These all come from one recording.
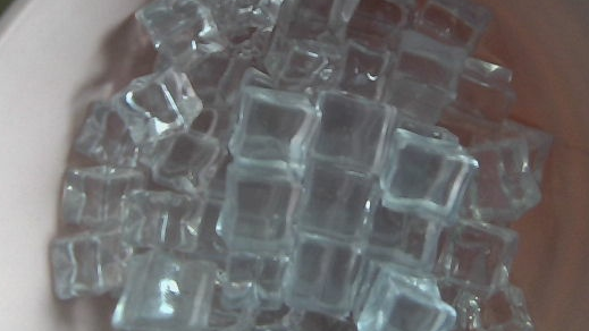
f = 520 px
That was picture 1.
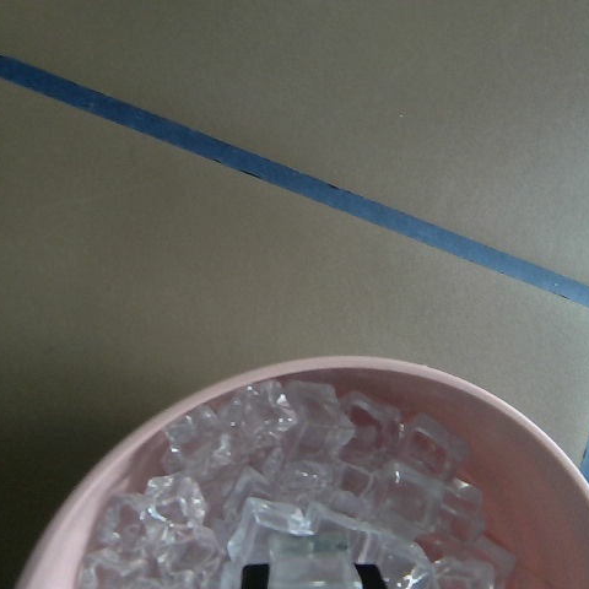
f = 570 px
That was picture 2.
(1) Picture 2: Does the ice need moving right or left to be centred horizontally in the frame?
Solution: Left
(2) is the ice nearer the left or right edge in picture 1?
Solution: Left
